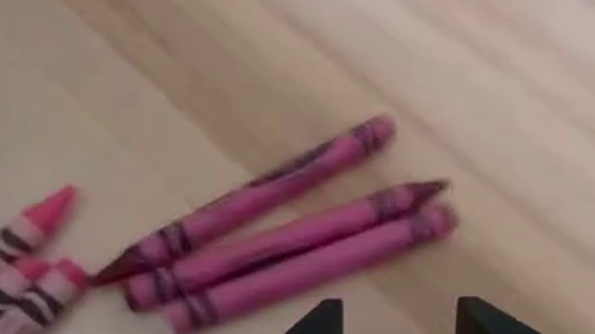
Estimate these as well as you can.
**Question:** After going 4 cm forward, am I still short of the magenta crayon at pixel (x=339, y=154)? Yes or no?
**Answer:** yes

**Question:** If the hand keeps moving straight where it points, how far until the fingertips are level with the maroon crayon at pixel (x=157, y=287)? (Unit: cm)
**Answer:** 2.1

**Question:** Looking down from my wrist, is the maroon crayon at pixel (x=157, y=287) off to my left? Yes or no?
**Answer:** yes

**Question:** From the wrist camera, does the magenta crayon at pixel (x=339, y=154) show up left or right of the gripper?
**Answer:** left

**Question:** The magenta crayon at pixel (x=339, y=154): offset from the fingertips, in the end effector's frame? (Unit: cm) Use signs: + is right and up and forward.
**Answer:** (-1.6, 2.0, 5.7)

